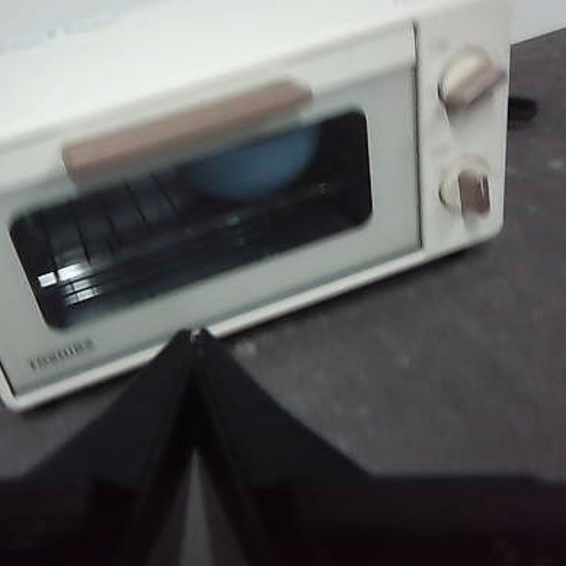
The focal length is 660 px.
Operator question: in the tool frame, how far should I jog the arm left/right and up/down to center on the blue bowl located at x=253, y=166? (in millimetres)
You'd move 37 mm right and 40 mm down.
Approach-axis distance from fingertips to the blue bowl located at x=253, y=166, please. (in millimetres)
274 mm or so.
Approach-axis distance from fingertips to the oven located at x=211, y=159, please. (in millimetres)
262 mm or so.
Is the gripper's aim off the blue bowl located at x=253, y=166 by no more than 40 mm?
no
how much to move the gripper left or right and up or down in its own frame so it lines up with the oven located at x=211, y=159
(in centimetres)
It's 1.1 cm right and 3.2 cm down.
